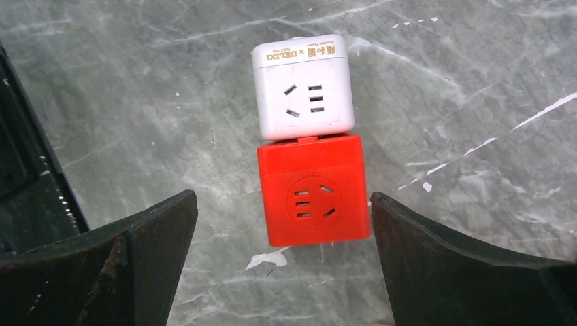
The direct distance between the white cube plug at 299,64 and the red cube socket at 311,166 works out to six centimetres.
The physical width of the white cube plug at 299,64 comes out to five centimetres.
